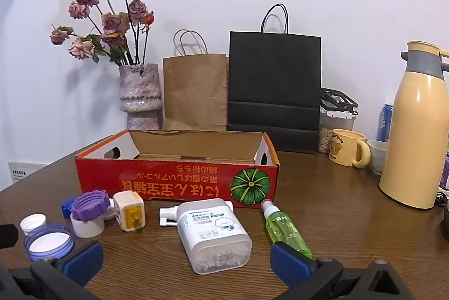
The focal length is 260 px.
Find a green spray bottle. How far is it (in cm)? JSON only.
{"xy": [285, 230], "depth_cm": 28.1}
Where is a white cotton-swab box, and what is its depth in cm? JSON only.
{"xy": [214, 238], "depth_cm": 25.3}
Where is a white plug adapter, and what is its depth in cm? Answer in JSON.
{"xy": [130, 215], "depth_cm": 33.1}
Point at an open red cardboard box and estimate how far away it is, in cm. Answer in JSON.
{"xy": [176, 178], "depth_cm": 39.3}
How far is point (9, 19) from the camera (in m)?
0.878
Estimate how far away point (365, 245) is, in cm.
28.2
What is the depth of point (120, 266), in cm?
27.5
